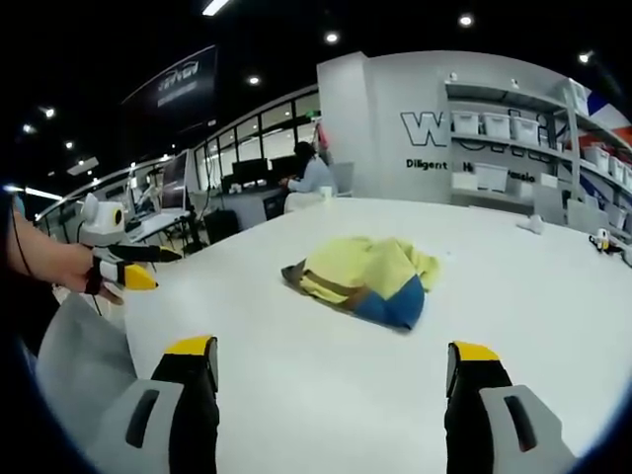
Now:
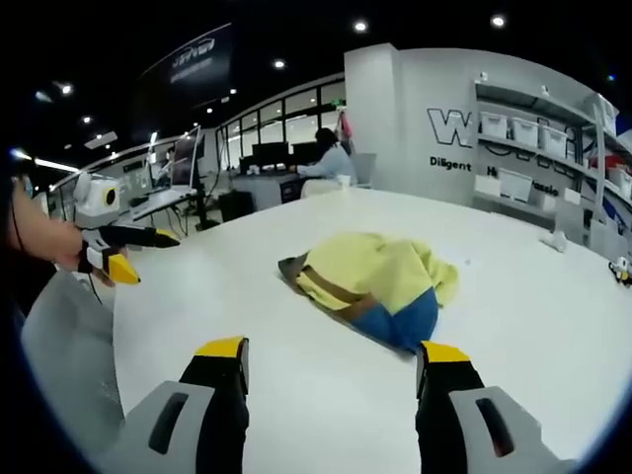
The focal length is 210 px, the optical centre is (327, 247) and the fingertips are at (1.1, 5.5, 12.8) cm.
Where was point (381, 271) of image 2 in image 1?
[372, 267]
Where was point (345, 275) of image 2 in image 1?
[341, 273]
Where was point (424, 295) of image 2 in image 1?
[410, 282]
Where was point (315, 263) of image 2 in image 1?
[313, 267]
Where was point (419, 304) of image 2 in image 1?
[407, 289]
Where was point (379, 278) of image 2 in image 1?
[371, 273]
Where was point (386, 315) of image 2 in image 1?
[380, 301]
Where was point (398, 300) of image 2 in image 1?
[389, 288]
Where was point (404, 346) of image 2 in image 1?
[399, 323]
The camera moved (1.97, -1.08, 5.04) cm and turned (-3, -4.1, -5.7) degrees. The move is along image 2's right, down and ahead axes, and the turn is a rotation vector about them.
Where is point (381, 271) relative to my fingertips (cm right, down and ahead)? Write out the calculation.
In image 1: (372, 267)
Lens distortion: too large to triangulate
Depth ≈ 29.3 cm
Right of the camera ≈ 7.8 cm
Down from the camera ≈ 3.4 cm
From the fingertips = (right, down, depth) - fingertips = (7.8, 3.4, 29.3) - (1.1, 5.5, 12.8) = (6.7, -2.1, 16.5) cm
Between the fingers? no
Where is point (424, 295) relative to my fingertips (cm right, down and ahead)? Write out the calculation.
In image 1: (410, 282)
Lens distortion: too large to triangulate
Depth ≈ 24.5 cm
Right of the camera ≈ 12.5 cm
Down from the camera ≈ 6.3 cm
From the fingertips = (right, down, depth) - fingertips = (12.5, 6.3, 24.5) - (1.1, 5.5, 12.8) = (11.4, 0.8, 11.7) cm
Between the fingers? no
